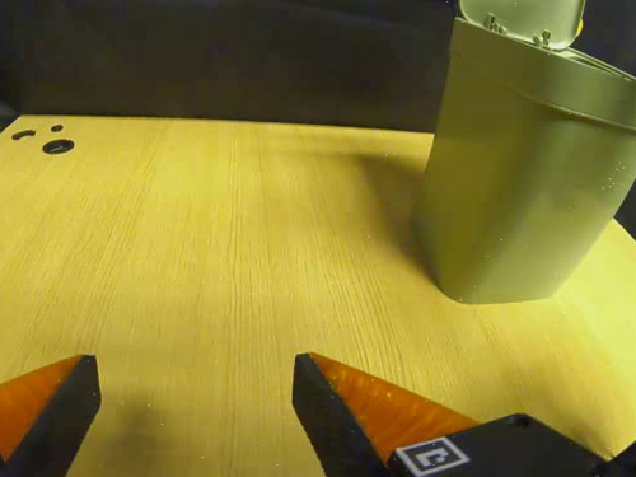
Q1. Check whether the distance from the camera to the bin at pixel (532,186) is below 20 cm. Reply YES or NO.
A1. NO

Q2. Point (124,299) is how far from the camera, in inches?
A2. 13.7 in

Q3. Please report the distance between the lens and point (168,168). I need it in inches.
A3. 21.7 in

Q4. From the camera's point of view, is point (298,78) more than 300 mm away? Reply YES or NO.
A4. YES

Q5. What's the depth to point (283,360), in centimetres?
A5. 33.8 cm

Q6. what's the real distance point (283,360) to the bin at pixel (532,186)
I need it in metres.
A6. 0.270 m

